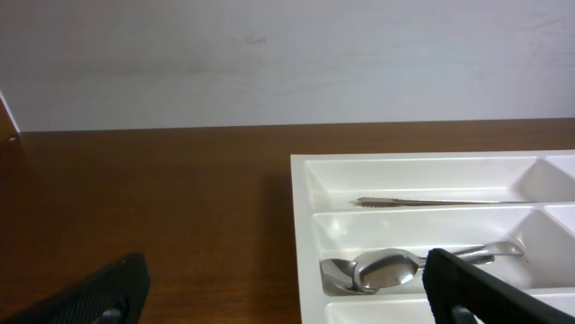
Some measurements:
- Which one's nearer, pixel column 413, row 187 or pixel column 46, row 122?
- Pixel column 413, row 187.
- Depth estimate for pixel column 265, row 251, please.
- 32.2 centimetres.
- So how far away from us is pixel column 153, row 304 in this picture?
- 26.8 centimetres.
